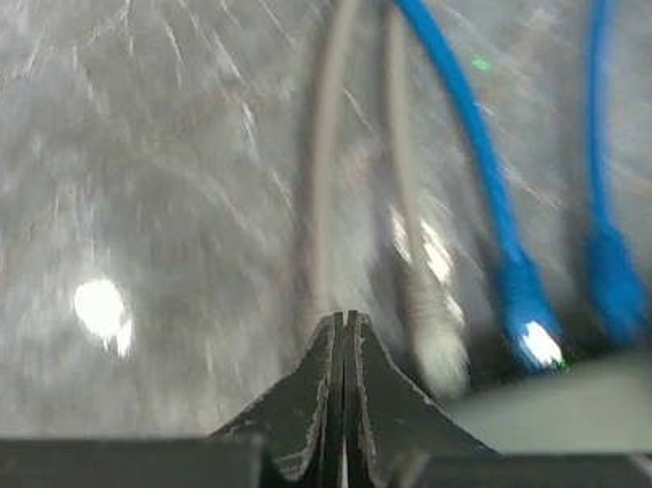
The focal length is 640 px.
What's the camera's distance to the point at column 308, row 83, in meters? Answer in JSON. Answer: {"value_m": 0.177}
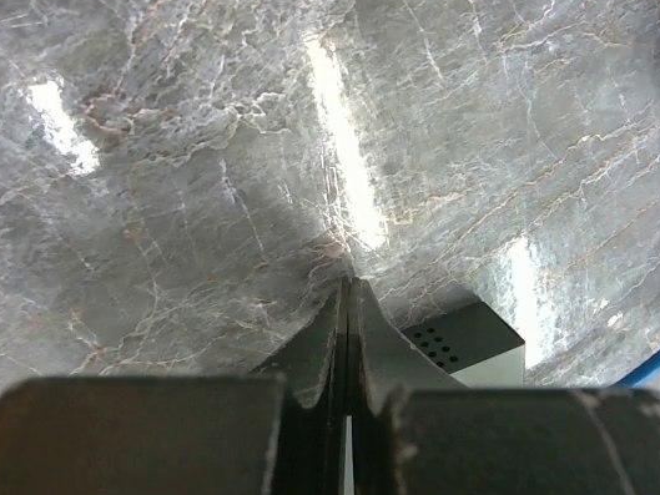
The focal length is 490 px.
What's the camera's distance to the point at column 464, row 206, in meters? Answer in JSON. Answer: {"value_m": 0.153}
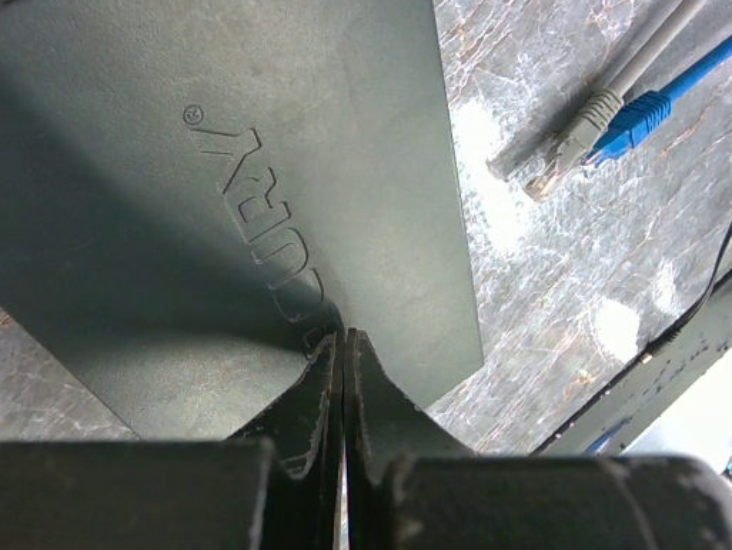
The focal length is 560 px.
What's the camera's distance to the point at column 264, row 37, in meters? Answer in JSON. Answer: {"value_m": 0.097}
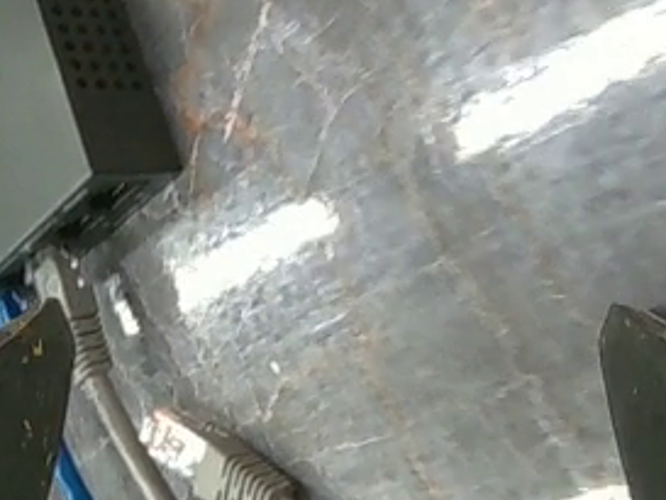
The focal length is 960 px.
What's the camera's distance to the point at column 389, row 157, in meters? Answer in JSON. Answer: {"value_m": 0.184}
